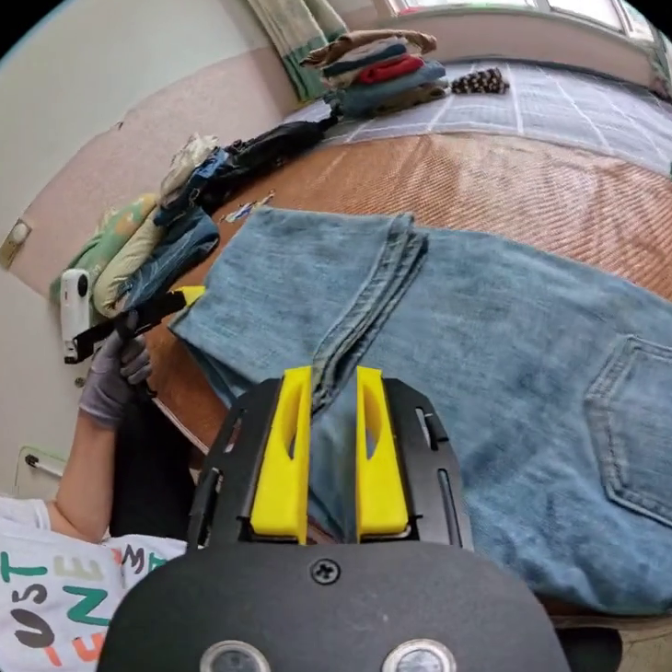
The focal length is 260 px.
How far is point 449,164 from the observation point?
1.752 ft

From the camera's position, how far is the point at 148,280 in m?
0.889

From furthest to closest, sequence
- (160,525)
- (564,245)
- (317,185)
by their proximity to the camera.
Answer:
(317,185) → (160,525) → (564,245)

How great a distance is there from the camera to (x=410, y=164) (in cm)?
58.9

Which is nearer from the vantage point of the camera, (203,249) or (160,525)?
(160,525)

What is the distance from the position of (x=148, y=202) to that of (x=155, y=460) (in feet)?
4.277

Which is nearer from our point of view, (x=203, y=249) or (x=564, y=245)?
(x=564, y=245)

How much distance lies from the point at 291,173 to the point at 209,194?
394mm

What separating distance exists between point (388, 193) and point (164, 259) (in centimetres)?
88.2

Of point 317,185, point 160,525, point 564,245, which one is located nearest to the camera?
point 564,245

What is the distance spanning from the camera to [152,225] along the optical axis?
1068 millimetres

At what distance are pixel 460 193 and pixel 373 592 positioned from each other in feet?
1.983

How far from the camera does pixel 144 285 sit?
86.2 centimetres

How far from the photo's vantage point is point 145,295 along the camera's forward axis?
2.515 feet

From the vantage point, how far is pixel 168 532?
1.398ft

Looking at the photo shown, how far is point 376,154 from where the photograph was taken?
0.684 metres

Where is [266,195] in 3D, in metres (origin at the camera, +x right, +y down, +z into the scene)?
(-0.235, -0.483, 0.819)

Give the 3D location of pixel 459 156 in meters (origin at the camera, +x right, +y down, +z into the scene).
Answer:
(0.302, -0.471, 0.542)

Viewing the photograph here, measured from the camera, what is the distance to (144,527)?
1.315 ft

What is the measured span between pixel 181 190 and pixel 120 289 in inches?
20.08

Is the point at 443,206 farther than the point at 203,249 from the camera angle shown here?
No

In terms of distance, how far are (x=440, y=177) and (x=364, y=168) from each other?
8.96 inches

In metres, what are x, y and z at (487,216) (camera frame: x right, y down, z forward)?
(0.268, -0.226, 0.405)
